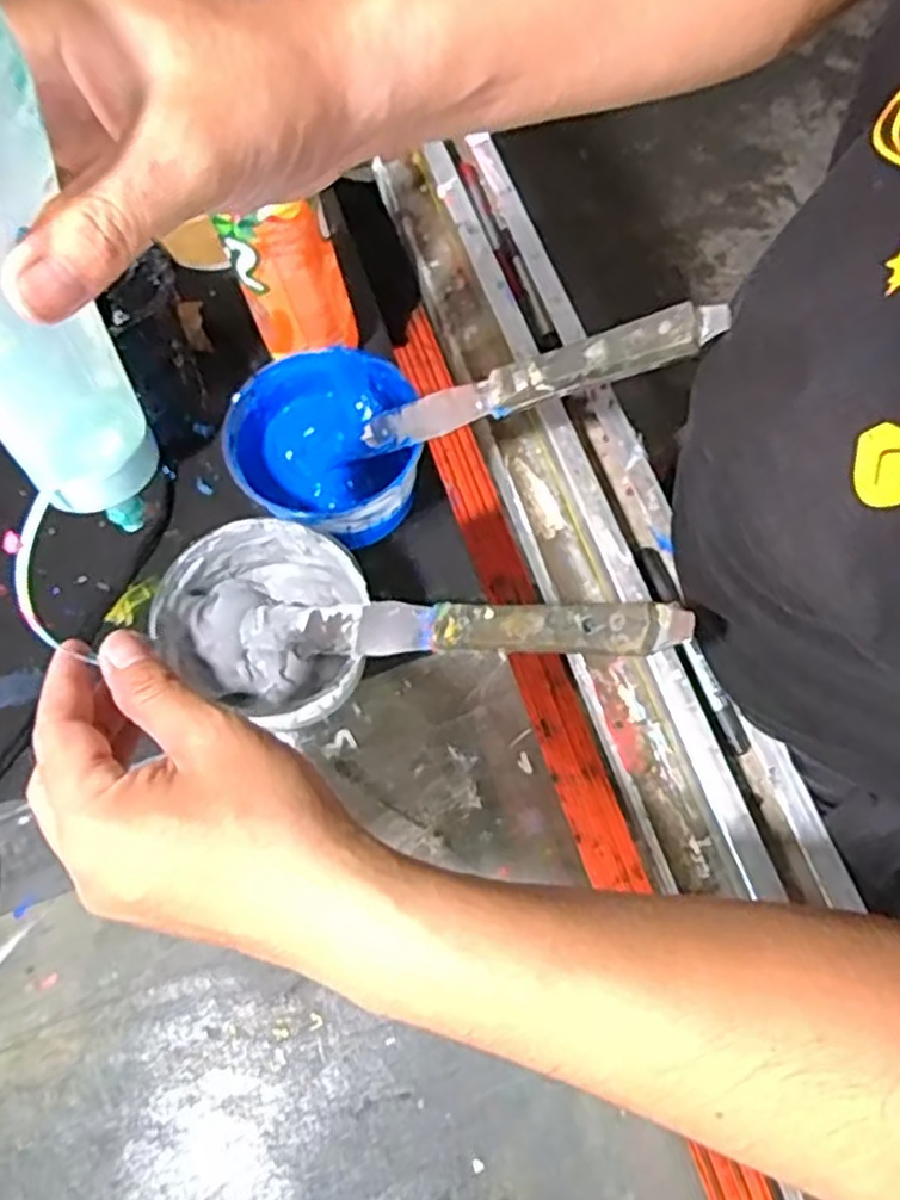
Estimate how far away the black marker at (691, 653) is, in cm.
48.7
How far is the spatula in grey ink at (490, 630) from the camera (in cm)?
40.1
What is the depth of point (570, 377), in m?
0.440
